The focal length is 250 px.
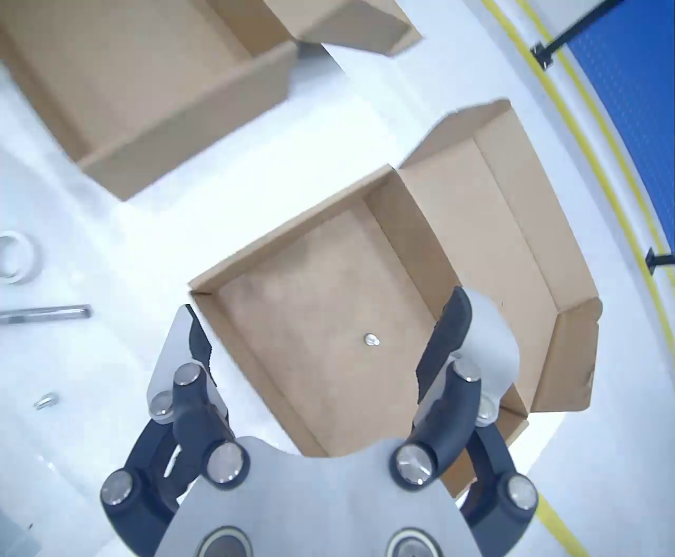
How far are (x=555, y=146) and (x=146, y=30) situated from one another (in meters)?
1.909

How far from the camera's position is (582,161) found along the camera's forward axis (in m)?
1.350

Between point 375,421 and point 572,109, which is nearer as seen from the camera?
point 375,421

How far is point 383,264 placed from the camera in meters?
0.311

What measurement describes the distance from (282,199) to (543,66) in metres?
1.885

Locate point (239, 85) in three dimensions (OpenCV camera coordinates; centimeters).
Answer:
(-7.9, -16.8, 21.3)

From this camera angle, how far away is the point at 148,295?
251mm

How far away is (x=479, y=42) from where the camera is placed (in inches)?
48.14

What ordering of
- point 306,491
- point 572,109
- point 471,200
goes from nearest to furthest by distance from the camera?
point 306,491 < point 471,200 < point 572,109

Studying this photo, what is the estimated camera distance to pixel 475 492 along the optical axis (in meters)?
0.068

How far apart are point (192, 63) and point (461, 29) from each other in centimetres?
165.3

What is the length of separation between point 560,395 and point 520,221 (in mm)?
240

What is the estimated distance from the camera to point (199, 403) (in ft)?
0.233

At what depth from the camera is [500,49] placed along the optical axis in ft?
4.189

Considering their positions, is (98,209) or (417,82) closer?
(98,209)

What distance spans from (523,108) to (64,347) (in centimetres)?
195.3

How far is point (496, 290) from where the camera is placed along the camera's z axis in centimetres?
32.0

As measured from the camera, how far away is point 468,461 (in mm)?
277

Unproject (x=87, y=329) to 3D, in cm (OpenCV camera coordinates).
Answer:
(-23.6, 5.2, 23.6)

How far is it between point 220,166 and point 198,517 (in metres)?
0.294

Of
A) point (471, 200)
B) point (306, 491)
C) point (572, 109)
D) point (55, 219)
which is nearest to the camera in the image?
point (306, 491)

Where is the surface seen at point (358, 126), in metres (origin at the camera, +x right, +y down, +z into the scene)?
(0.037, -0.191, 0.314)

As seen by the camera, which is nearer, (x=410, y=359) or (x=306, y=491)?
(x=306, y=491)
